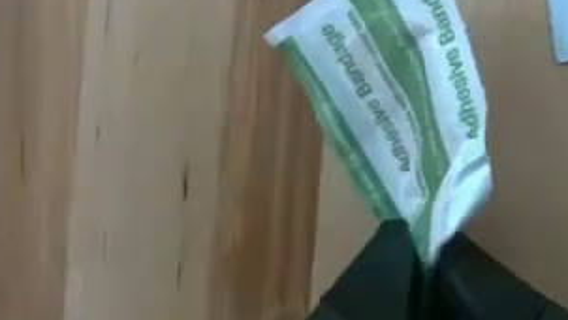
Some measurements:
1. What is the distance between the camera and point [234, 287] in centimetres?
8.3
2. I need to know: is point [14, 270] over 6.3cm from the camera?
Yes.
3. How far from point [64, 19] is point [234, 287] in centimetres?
4.0
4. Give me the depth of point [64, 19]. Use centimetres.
8.1
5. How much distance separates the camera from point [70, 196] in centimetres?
8.4
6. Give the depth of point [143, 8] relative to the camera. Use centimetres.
7.9
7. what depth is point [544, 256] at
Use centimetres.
7.6
